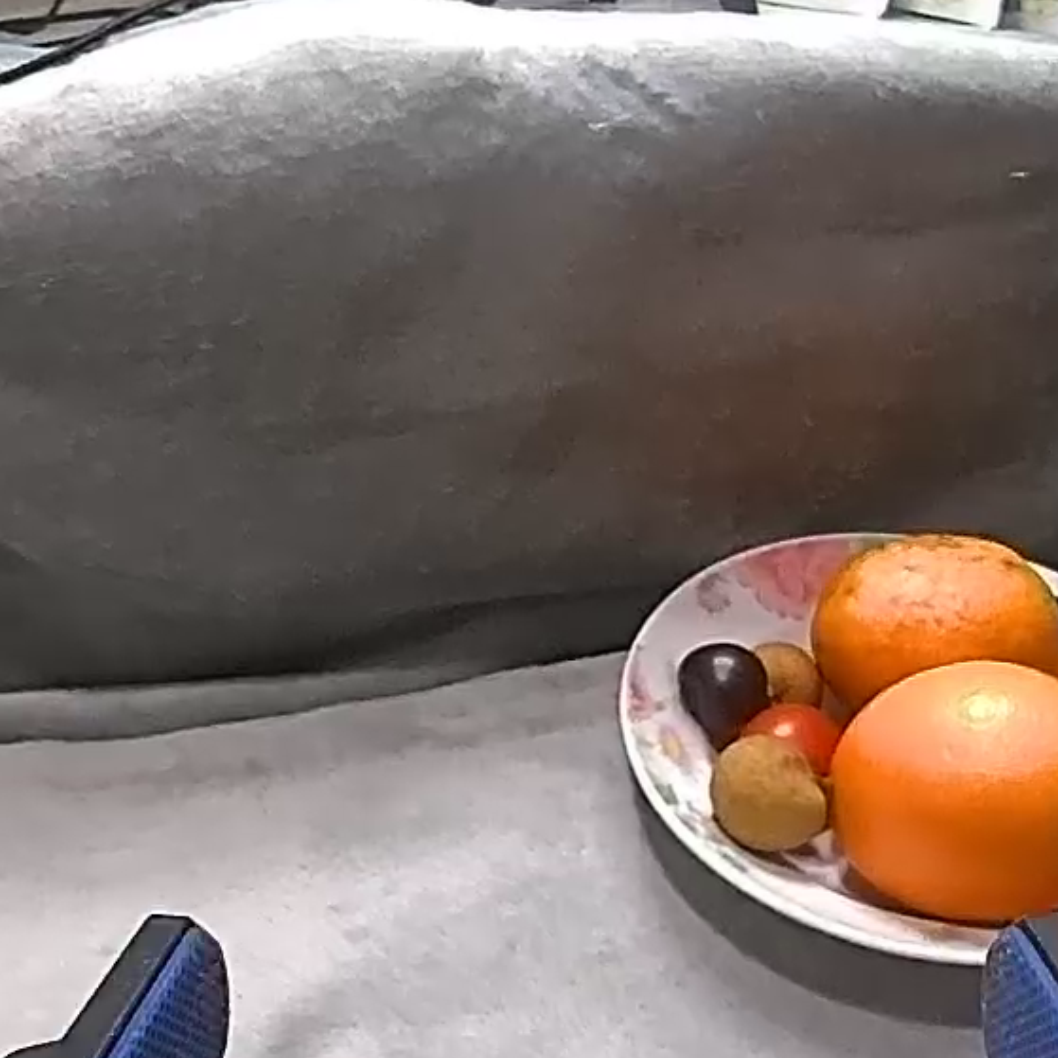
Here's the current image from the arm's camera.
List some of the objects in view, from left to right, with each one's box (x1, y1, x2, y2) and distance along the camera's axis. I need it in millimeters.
- dark purple grape: [678, 644, 772, 749], 312 mm
- brown round fruit: [712, 736, 829, 854], 272 mm
- brown round fruit: [753, 642, 823, 706], 327 mm

